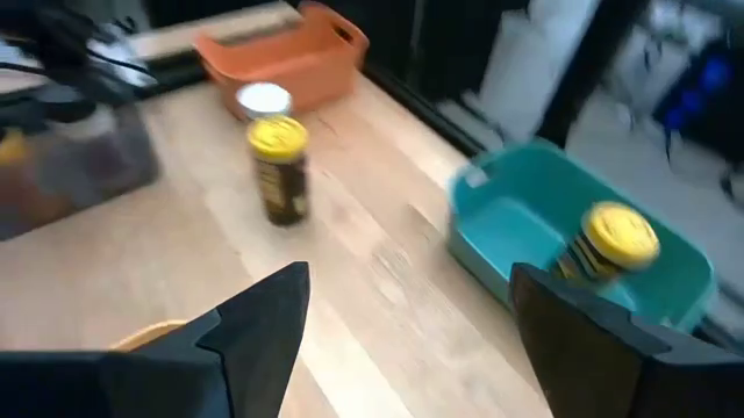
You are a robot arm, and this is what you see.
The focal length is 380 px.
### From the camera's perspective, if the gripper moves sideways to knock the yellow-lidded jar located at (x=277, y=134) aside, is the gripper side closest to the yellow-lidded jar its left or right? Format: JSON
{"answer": "left"}

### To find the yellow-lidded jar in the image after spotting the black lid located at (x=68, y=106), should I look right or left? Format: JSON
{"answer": "right"}

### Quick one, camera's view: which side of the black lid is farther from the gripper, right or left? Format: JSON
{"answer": "left"}

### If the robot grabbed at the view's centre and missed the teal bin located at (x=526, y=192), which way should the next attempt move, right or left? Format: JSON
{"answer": "right"}

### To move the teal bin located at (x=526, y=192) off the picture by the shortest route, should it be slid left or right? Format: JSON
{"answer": "right"}

